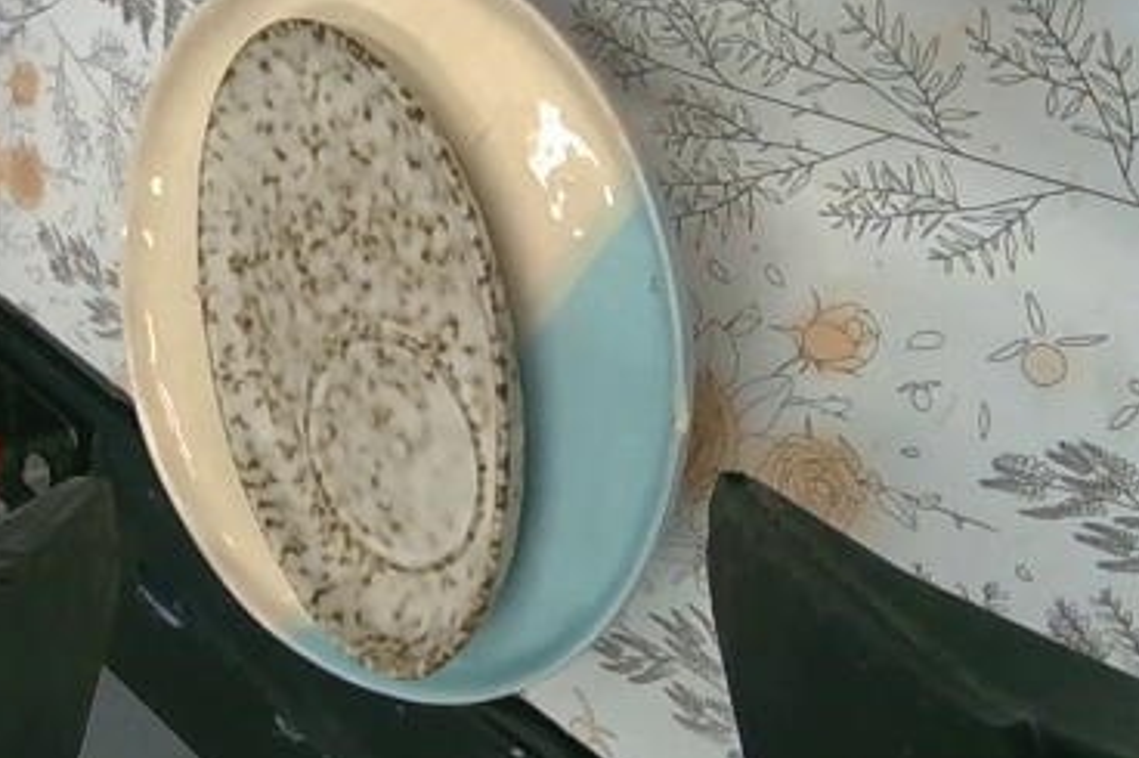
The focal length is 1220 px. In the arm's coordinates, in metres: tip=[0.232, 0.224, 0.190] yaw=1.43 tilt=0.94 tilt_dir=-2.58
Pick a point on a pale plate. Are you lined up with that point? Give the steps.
Pale plate: pixel (521, 109)
Spot straight below the gripper: (931, 315)
Error right in the image: about -0.080 m
Error up in the image: about 0.045 m
Image right, in the arm's axes = (cos(yaw), sin(yaw)) = (cos(1.43), sin(1.43)) = (0.140, 0.990)
Image up, in the arm's axes = (-sin(yaw), cos(yaw)) = (-0.990, 0.140)
Move = error right * image right + error up * image up = -0.080 * (0.140, 0.990) + 0.045 * (-0.990, 0.140) = (-0.056, -0.073) m
Target = tip + move = (0.232, 0.224) + (-0.056, -0.073) = (0.176, 0.151) m
Length of the move = sqrt((-0.056)^2 + (-0.073)^2) = 0.092 m
Lined up (within 0.02 m)? 0.092 >= 0.02, so no
